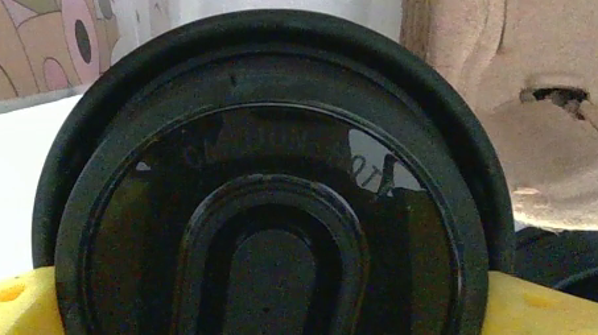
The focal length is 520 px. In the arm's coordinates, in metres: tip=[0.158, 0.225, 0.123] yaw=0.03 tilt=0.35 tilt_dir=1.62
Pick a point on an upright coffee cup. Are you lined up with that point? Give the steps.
Upright coffee cup: at (275, 245)
Where the gripper would land: (272, 298)
Offset right in the picture ~ 0.000 m
Offset up in the picture ~ 0.015 m
Picture right, in the arm's axes = (cos(yaw), sin(yaw)) = (cos(0.03), sin(0.03)) = (1.000, 0.030)
Picture up, in the arm's axes = (-sin(yaw), cos(yaw)) = (-0.030, 1.000)
Move = offset right * picture right + offset up * picture up = 0.000 * (1.000, 0.030) + 0.015 * (-0.030, 1.000) = (0.000, 0.015) m
New position = tip + move = (0.158, 0.225) + (0.000, 0.015) = (0.158, 0.240) m
Distance to move = sqrt(0.000**2 + 0.015**2) = 0.015 m
Lined up (within 0.02 m)? 0.015 < 0.02, so yes
